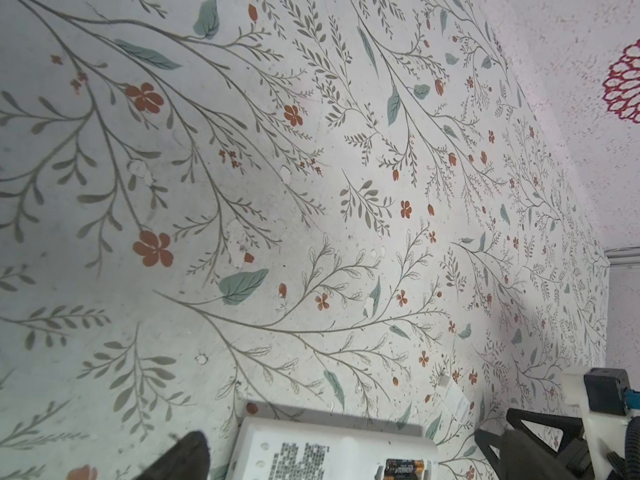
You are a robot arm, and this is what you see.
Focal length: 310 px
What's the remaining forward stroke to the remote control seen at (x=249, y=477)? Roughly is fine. Estimated 2 inches.
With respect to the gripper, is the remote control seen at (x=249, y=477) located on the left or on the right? Left, as far as I can tell.
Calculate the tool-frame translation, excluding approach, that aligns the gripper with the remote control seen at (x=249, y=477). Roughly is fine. You'd move 2 inches to the left and 3 inches down.
